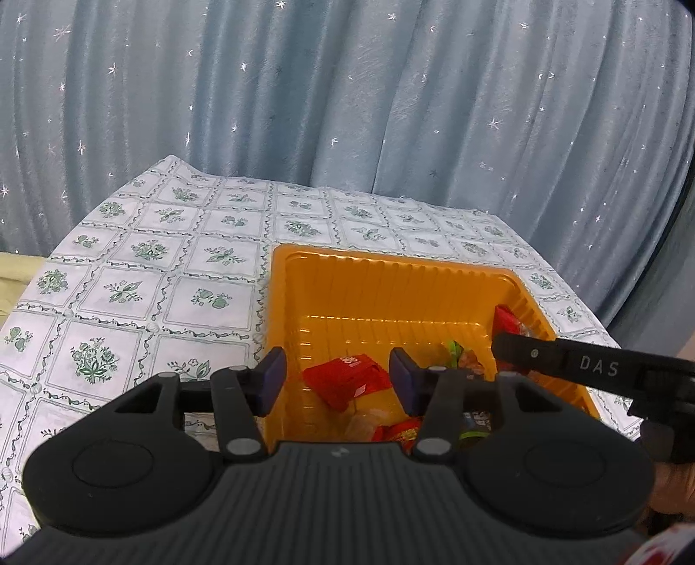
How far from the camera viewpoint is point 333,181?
2.095ft

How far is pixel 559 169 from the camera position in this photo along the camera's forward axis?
747mm

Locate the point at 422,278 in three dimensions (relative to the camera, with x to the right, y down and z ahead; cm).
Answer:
(8.4, 0.4, 31.9)

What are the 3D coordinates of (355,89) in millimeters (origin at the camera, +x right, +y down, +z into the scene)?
(32, -344, 533)

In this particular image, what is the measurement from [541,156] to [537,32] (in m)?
0.36

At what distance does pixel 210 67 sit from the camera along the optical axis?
0.49m

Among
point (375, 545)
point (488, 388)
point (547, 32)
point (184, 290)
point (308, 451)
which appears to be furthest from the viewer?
point (547, 32)

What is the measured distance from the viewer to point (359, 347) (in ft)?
0.99

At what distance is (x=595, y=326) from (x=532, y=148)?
537 millimetres

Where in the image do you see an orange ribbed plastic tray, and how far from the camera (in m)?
[391,278], 0.314 m

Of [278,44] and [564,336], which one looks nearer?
[564,336]

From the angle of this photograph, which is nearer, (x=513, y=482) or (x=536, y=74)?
(x=513, y=482)

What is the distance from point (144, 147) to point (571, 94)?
1.07 m

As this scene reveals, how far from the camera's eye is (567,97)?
62.1cm

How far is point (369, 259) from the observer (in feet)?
1.00

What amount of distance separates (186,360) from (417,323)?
0.23 meters

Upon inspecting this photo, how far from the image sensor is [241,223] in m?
0.44

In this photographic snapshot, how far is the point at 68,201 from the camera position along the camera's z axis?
1.782ft
